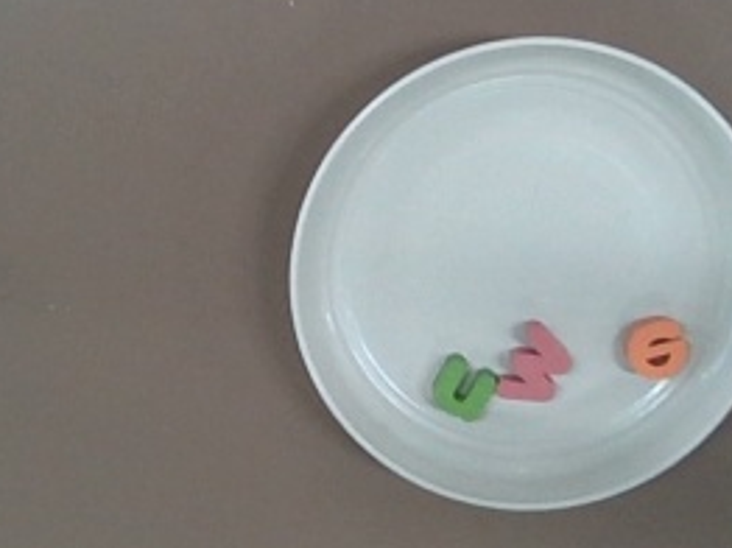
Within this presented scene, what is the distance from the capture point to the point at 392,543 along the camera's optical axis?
498 millimetres

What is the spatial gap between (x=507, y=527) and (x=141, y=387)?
0.576 ft

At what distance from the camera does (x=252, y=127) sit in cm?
45.2

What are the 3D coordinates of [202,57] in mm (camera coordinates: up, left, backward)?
(90, 68, -446)

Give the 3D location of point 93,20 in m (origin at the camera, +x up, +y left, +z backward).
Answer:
(0.104, 0.112, -0.443)

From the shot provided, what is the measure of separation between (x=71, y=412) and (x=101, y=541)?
6.3 centimetres

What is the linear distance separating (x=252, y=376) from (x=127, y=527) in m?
0.094

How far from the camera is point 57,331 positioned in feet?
1.570

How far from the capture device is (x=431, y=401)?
1.558 feet

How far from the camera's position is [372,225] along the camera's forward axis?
0.455 metres

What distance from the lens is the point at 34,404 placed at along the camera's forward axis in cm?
48.7

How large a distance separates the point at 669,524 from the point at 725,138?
18.0 cm

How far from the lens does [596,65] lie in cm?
42.3

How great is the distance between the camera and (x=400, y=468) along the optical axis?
18.41 inches

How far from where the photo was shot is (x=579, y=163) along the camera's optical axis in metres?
0.445

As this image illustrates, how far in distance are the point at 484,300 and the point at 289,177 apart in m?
0.098

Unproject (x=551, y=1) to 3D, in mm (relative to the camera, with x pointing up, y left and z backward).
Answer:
(111, -76, -434)
